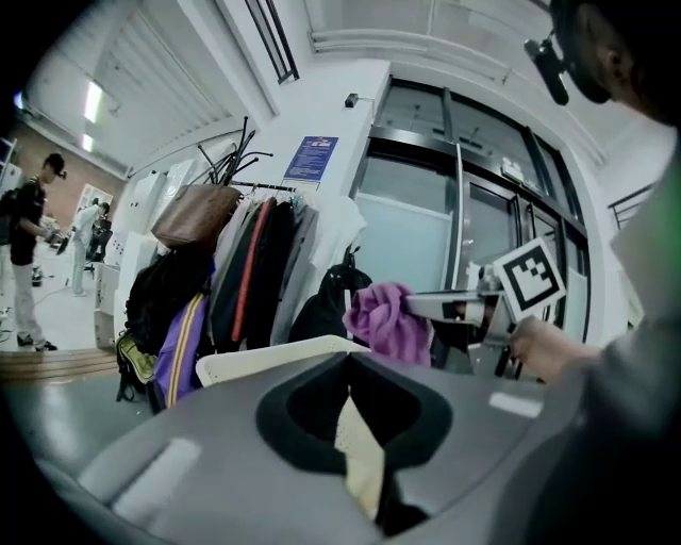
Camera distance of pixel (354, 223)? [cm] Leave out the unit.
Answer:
77.5
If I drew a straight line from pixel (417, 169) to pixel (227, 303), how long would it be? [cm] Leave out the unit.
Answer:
185.9
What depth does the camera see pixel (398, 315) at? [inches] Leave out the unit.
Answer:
7.9
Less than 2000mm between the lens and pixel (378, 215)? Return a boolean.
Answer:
true
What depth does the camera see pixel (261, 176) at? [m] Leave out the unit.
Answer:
1.053
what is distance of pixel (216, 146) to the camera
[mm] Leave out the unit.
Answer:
605
